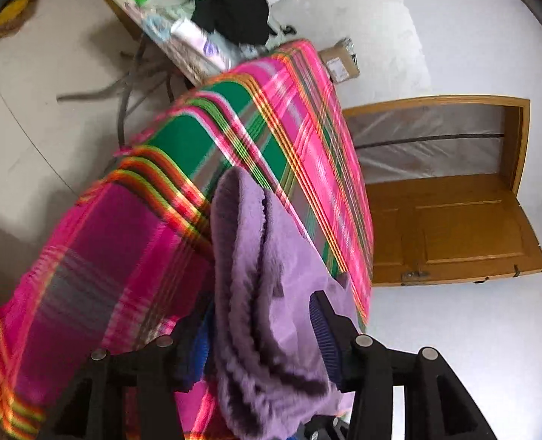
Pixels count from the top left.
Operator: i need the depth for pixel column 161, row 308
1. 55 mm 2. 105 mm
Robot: 2. 105 mm
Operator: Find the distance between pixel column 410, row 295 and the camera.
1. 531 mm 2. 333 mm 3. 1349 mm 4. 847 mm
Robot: 3. 1349 mm
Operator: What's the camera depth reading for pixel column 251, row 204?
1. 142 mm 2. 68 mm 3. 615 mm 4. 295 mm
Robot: 1. 142 mm
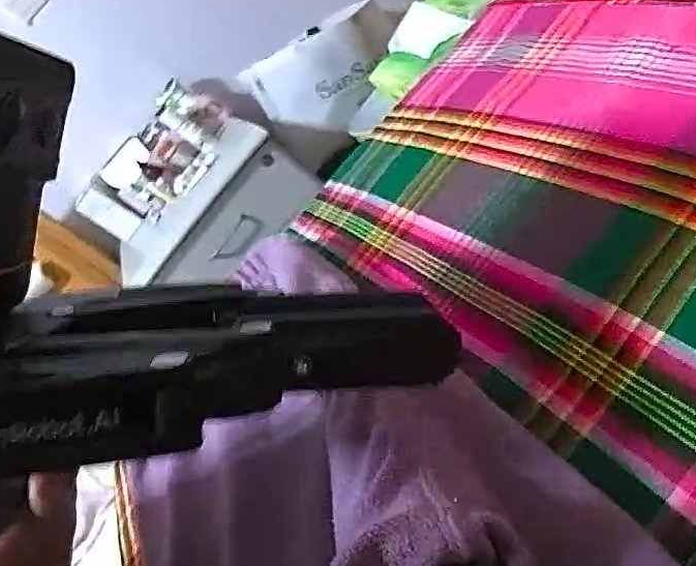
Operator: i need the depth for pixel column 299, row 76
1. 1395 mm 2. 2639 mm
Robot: 1. 1395 mm
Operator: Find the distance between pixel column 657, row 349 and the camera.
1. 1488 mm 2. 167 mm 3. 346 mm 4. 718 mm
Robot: 2. 167 mm
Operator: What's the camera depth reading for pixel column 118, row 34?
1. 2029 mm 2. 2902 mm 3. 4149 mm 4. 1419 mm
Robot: 4. 1419 mm
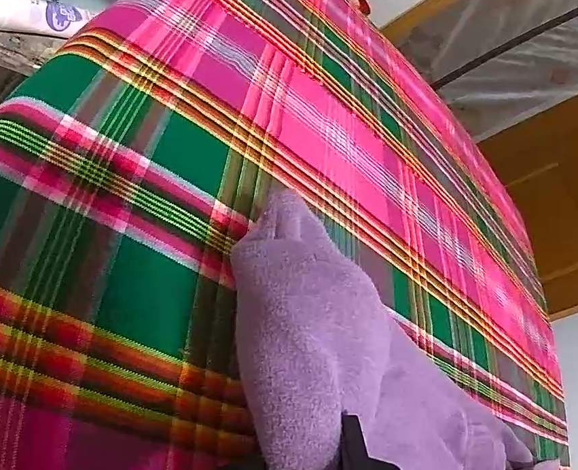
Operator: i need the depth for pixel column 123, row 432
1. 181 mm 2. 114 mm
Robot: 2. 114 mm
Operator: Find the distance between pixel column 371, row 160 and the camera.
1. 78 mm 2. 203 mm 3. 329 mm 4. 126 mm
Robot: 3. 329 mm
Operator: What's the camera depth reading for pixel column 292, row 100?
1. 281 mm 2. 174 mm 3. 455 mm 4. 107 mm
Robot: 1. 281 mm
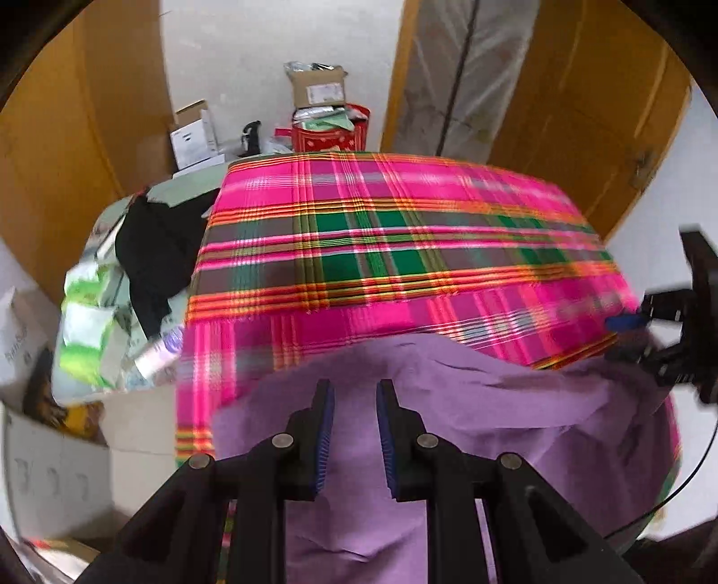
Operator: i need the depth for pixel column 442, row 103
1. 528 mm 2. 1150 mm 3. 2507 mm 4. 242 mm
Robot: 2. 1150 mm
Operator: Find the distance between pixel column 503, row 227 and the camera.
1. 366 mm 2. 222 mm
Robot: 1. 366 mm
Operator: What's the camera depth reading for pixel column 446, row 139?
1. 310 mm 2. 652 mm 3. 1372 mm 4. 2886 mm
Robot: 3. 1372 mm
